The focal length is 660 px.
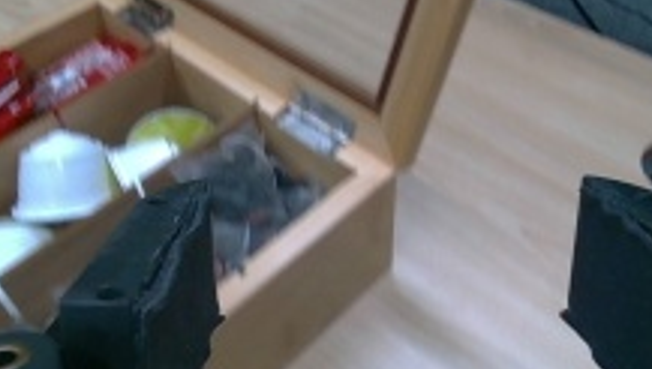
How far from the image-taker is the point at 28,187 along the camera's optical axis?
299mm

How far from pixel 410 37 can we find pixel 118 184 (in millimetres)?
152

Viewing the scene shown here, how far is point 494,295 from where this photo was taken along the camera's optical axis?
0.324m

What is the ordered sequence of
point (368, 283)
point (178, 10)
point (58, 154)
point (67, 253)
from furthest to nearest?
point (178, 10), point (368, 283), point (58, 154), point (67, 253)

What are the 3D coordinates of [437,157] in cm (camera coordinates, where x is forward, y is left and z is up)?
(38.9, -6.6, 1.6)

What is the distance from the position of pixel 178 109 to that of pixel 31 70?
8.0cm

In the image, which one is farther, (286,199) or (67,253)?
(286,199)

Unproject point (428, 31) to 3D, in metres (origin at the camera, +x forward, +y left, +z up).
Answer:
(0.260, -0.041, 0.061)

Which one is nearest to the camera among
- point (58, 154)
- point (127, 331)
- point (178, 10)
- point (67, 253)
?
point (127, 331)

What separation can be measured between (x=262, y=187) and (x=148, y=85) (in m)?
0.103

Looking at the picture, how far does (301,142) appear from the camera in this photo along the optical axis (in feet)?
0.990

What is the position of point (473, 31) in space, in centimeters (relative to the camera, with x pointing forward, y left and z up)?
(47.0, -10.7, 11.1)

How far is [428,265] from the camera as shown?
0.339m

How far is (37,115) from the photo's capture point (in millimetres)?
328

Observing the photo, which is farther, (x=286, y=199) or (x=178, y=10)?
(x=178, y=10)

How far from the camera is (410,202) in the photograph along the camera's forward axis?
0.366 m

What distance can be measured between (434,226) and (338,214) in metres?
0.103

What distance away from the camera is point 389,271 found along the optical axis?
0.338 metres

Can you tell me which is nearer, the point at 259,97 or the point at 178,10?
the point at 259,97

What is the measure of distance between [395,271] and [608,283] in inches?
9.89

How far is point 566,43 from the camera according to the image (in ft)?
1.497

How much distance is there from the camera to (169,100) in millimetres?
364

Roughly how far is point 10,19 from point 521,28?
38.6 centimetres
